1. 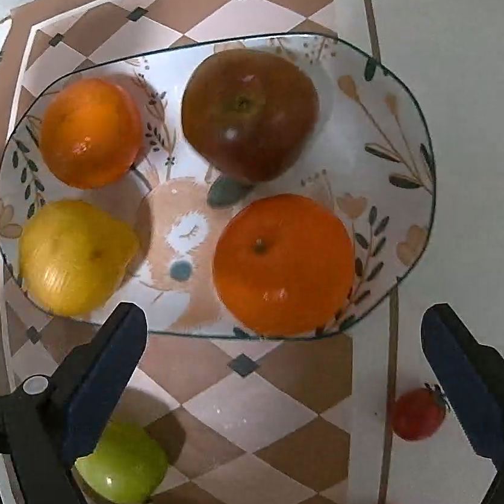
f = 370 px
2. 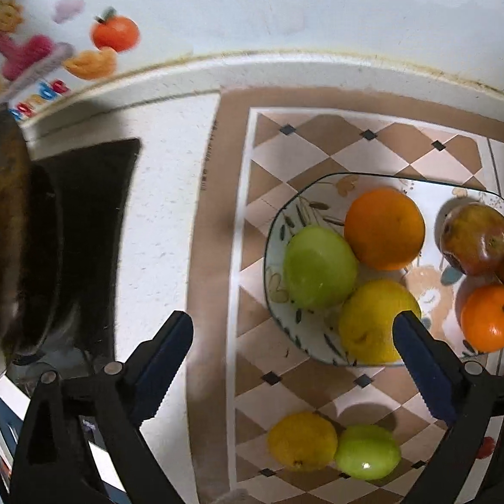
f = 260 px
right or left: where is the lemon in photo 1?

left

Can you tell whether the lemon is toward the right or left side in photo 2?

right

